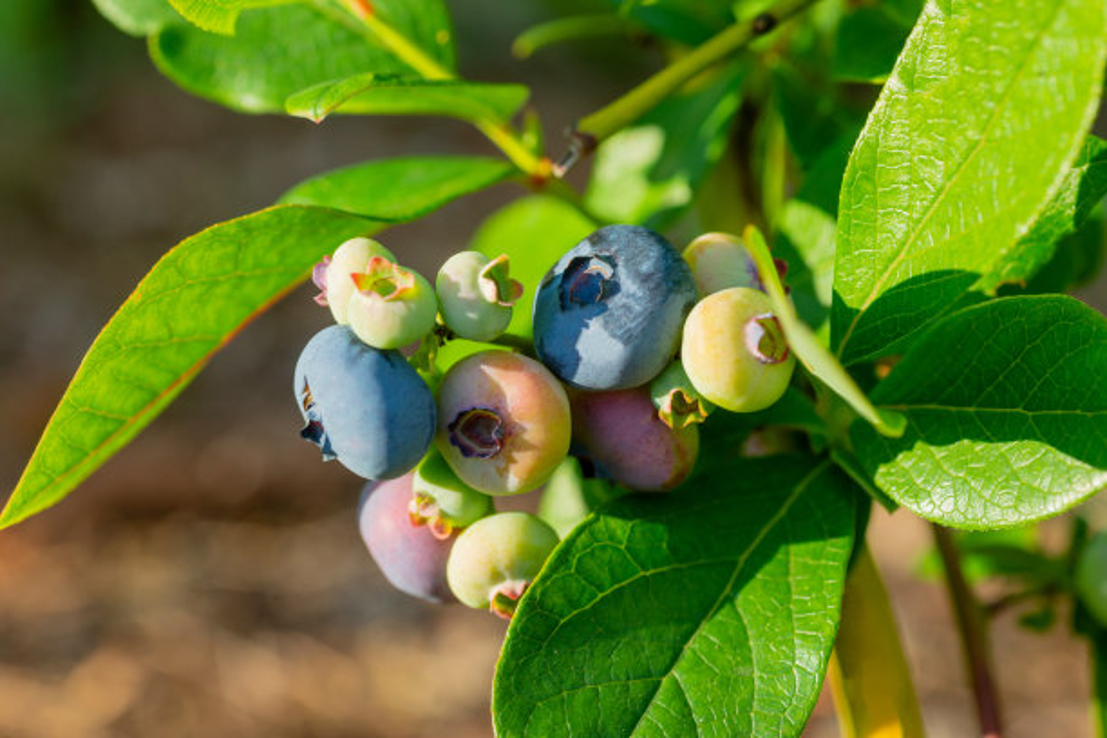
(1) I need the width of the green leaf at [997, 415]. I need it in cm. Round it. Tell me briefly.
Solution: 2 cm, roughly.
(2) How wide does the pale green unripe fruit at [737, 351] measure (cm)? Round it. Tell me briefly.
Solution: About 1 cm.
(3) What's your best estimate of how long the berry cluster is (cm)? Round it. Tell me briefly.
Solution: That's around 4 cm.
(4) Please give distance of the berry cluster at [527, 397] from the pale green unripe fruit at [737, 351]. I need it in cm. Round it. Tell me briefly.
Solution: The distance is about 2 cm.
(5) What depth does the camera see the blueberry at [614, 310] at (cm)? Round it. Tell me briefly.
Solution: Estimated at 15 cm.
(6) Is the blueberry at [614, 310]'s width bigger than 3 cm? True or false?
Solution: False.
